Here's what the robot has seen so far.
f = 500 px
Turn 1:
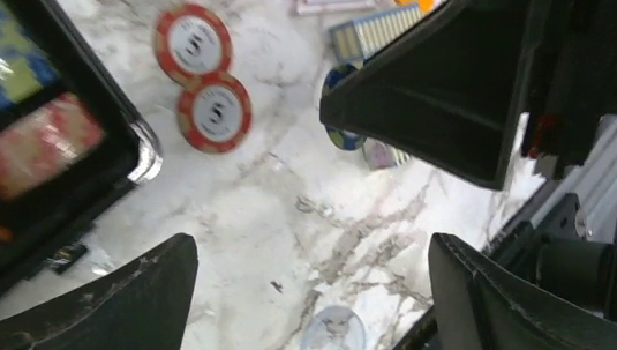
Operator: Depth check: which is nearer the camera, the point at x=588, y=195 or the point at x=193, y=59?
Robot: point at x=193, y=59
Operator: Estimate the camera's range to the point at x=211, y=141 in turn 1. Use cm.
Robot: 24.4
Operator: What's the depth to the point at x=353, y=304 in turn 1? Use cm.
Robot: 31.1
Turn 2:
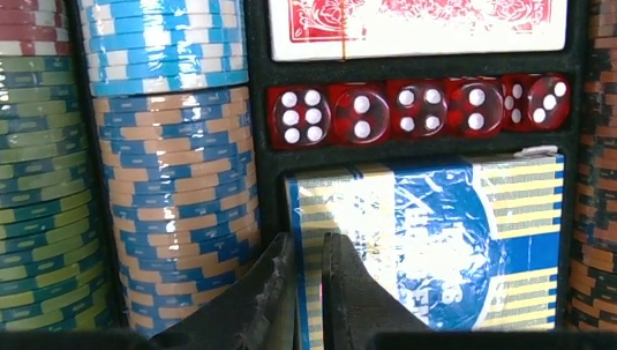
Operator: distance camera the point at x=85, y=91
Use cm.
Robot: 13.4
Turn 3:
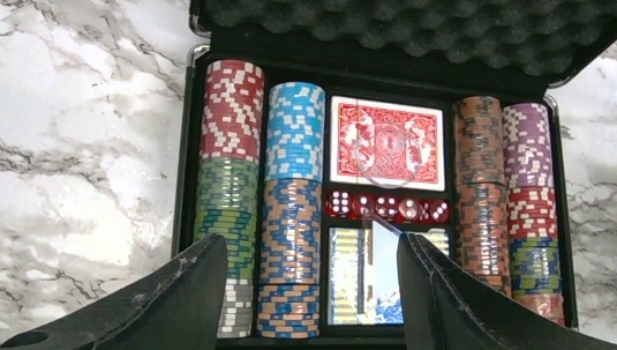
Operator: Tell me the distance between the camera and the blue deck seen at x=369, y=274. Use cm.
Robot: 33.7
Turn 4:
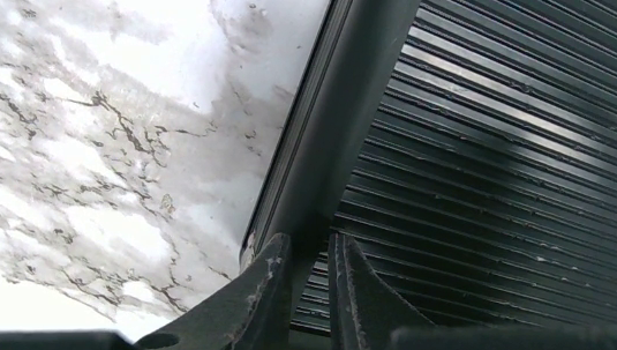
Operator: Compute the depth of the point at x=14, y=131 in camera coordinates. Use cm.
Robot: 19.4
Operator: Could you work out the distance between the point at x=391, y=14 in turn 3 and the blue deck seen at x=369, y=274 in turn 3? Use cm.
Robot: 17.7
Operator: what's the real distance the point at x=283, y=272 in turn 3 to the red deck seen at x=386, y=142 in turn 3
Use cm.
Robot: 12.6
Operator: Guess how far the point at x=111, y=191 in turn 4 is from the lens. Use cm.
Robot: 20.6
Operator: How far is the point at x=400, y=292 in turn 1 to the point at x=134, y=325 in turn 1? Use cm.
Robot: 26.7
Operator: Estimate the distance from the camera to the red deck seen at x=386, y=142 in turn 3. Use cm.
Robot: 37.1
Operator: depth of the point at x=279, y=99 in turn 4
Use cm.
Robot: 20.2
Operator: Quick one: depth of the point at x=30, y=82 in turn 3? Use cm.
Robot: 35.0
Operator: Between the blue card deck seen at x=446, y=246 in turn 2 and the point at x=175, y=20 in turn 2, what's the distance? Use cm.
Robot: 10.2
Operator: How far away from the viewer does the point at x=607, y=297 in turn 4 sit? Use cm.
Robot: 17.9
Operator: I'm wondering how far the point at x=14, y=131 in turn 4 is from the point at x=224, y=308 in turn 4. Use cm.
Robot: 14.7
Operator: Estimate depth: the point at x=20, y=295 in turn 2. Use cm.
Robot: 12.3
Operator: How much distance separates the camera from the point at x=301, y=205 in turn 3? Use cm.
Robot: 32.4
